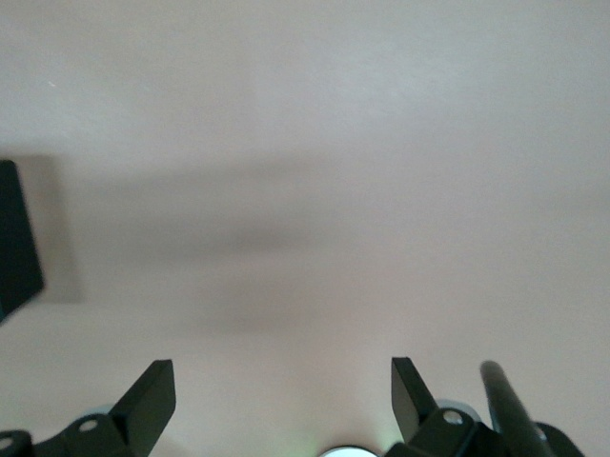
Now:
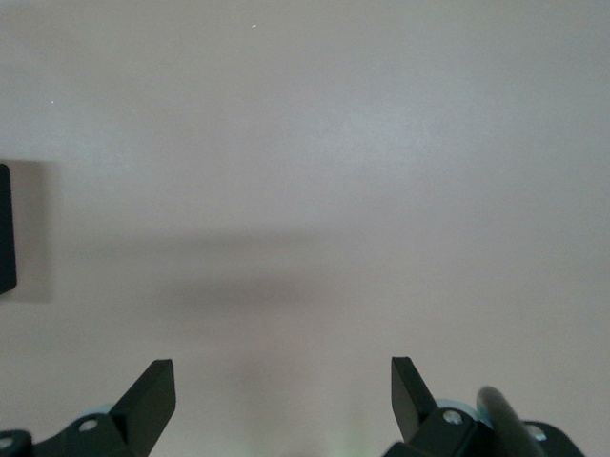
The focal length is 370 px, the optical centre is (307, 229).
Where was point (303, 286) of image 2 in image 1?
[347, 274]
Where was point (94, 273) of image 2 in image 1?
[123, 271]
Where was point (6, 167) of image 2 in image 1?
[12, 162]
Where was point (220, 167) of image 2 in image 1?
[251, 150]
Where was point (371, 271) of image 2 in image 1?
[420, 257]
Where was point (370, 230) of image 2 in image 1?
[420, 213]
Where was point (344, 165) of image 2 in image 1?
[391, 142]
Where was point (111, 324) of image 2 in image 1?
[146, 321]
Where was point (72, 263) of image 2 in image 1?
[98, 261]
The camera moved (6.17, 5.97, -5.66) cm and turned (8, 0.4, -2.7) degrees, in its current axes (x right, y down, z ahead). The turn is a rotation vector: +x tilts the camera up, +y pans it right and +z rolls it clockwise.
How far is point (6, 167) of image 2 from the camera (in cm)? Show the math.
Same point in image 1: (12, 162)
Lens distortion: small
Without the rotation = (12, 162) rotated by (-8, -0.4, 2.7) degrees = (15, 201)
Parallax in y = 201 − 167 = 34 px
Pixels from centre = 201 − 229 = -28 px
Depth = (focal length × move down − pixels from centre × move ahead) ÷ parallax = (370 × 5.97 − (-28) × (-5.66)) ÷ 34 = (2208.9 − 158.48) ÷ 34 = 2050.42 ÷ 34 = 60.3 cm
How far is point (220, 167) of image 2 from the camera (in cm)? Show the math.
Same point in image 1: (251, 150)
Lens distortion: small
Without the rotation = (251, 150) rotated by (-8, -0.4, 2.7) degrees = (252, 200)
Parallax in y = 200 − 167 = 33 px
Pixels from centre = 200 − 229 = -29 px
Depth = (focal length × move down − pixels from centre × move ahead) ÷ parallax = (370 × 5.97 − (-29) × (-5.66)) ÷ 33 = (2208.9 − 164.14) ÷ 33 = 2044.76 ÷ 33 = 62.0 cm
